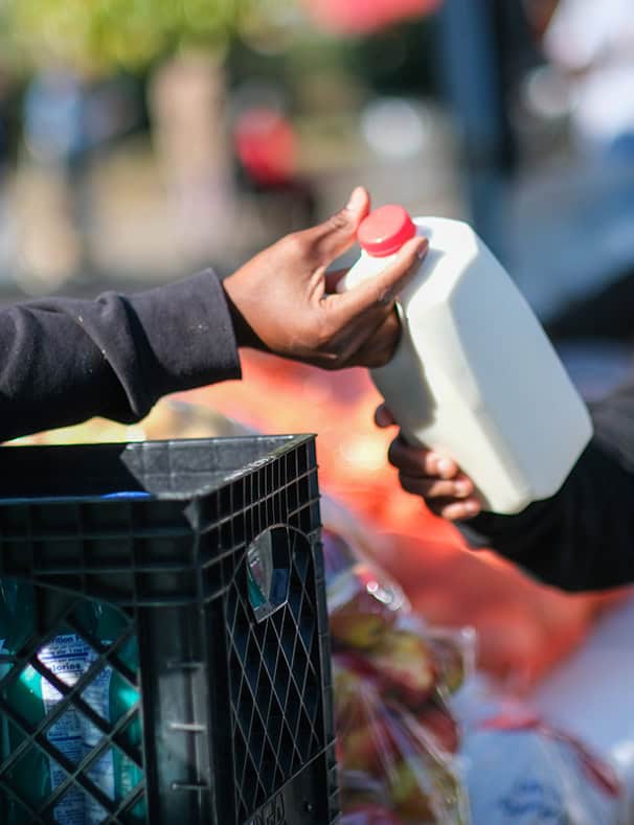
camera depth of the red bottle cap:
143 cm.
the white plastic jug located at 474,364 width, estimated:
12 cm.
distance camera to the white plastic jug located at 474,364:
145 cm.
